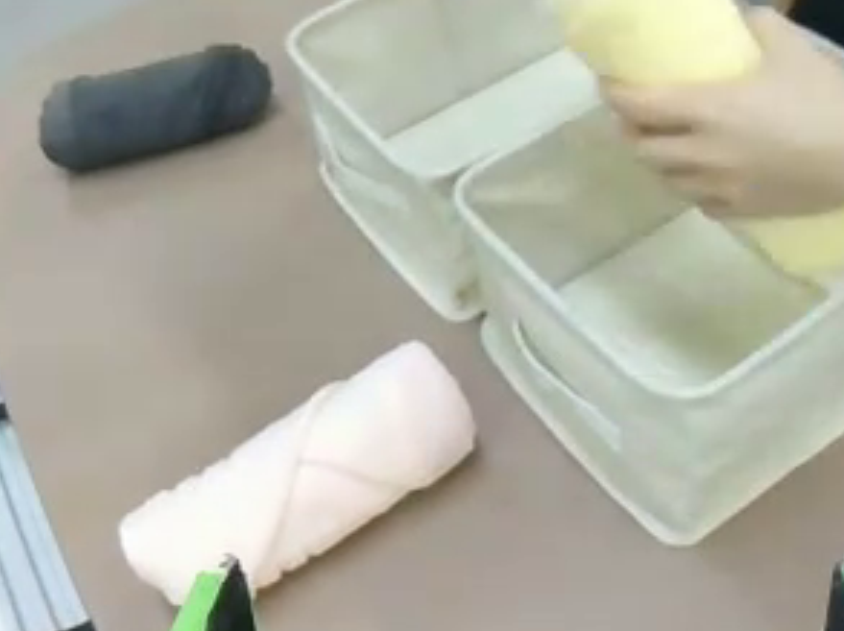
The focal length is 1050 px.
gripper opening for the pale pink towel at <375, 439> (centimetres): 8
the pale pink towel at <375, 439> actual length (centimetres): 22
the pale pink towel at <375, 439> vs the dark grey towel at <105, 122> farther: dark grey towel
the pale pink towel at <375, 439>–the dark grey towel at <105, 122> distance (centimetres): 44
